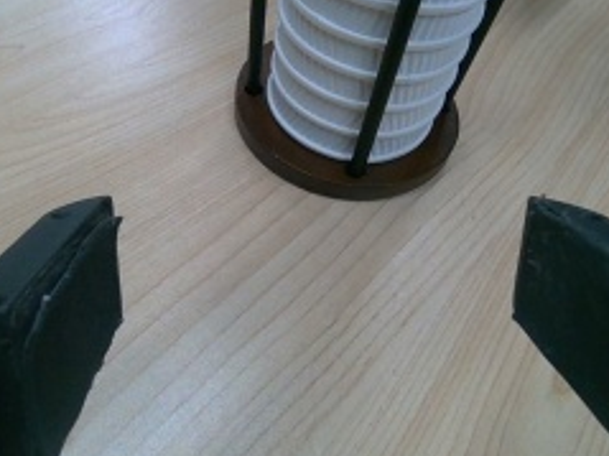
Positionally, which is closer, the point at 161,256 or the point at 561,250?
the point at 561,250

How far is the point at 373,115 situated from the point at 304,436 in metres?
0.12

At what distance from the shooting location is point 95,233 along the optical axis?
85 mm

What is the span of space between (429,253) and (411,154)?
46 millimetres

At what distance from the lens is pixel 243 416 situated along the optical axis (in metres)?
0.18

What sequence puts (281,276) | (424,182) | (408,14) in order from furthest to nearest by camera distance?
(424,182) > (281,276) > (408,14)

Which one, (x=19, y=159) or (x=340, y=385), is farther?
(x=19, y=159)

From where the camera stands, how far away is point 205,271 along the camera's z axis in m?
0.21

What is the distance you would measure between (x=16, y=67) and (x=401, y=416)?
23.1 cm

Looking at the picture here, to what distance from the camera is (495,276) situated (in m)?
0.23

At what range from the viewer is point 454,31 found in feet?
0.63

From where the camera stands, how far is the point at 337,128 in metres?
0.22

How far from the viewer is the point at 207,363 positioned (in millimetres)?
189

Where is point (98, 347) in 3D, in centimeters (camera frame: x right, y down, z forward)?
(-3.3, 1.9, 8.8)

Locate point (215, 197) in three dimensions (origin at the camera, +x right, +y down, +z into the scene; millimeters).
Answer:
(-38, -13, 230)

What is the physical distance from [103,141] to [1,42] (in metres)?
0.09

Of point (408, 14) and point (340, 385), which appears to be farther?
point (340, 385)

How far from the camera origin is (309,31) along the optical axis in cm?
19.9

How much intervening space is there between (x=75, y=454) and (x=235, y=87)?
16.6cm

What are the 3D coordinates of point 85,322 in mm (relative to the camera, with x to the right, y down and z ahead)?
(-33, 14, 82)

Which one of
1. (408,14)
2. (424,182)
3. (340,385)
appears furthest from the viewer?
(424,182)

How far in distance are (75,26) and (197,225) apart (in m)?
0.14

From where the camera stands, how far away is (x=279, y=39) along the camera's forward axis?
222 millimetres
